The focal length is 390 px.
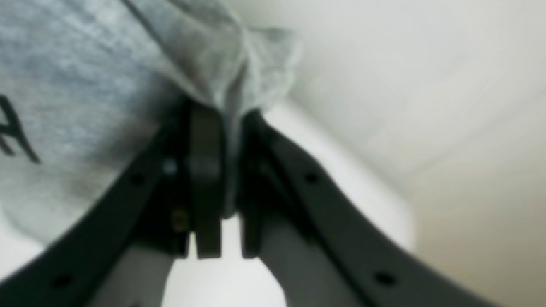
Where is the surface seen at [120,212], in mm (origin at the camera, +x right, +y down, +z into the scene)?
(-29, 11, 70)

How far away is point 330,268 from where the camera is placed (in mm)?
65

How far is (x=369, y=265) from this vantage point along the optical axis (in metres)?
0.06

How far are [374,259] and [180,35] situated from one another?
0.08m

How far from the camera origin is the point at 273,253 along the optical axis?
3.77 inches

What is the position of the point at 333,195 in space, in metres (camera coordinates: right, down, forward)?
(0.012, 0.008, 0.080)

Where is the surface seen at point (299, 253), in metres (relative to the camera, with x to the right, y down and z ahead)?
(0.005, 0.020, 0.078)

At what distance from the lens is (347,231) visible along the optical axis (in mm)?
70

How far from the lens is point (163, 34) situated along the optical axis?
107 mm

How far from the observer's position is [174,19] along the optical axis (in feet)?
0.35

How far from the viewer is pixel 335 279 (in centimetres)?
6.4

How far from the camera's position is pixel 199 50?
0.11m

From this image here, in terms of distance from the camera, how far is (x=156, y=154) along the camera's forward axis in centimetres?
8.8
